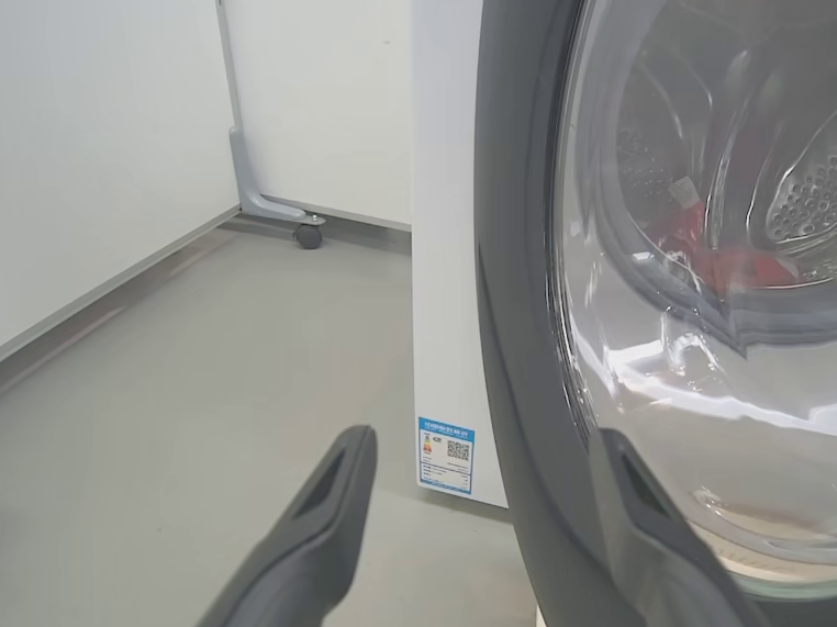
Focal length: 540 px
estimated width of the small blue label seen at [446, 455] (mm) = 61
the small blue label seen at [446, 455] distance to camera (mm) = 584
